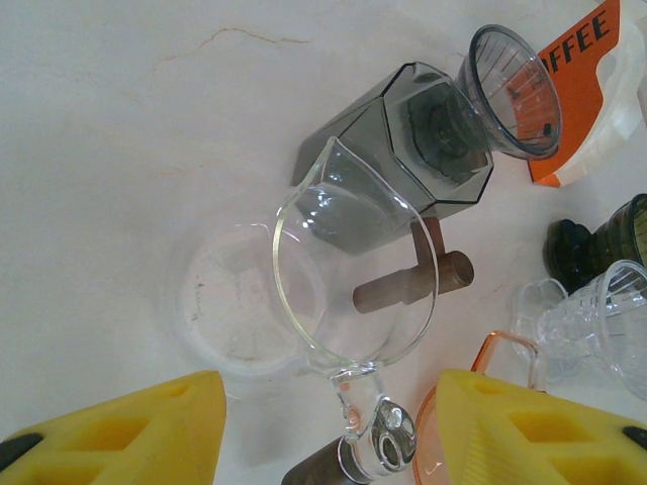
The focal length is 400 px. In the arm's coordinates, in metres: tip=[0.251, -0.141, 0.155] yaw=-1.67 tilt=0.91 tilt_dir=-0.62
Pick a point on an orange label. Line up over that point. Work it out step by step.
Orange label: pixel (571, 58)
Where the gripper would land: (188, 378)
Gap right in the picture ≈ 0.311 m
Gap up in the picture ≈ 0.283 m
Picture right, in the arm's axes = (cos(yaw), sin(yaw)) = (cos(-1.67), sin(-1.67)) = (-0.099, -0.995)
Picture up, in the arm's axes = (-sin(yaw), cos(yaw)) = (0.995, -0.099)
Move = gap right · picture right + gap up · picture up = 0.311 · (-0.099, -0.995) + 0.283 · (0.995, -0.099) = (0.251, -0.337) m
Goal = tip + move = (0.251, -0.141) + (0.251, -0.337) = (0.502, -0.478) m
Length of the move = √(0.251² + (-0.337)²) = 0.420 m
Lined up to begin with (within 0.02 m)? 0.420 ≥ 0.02, so no
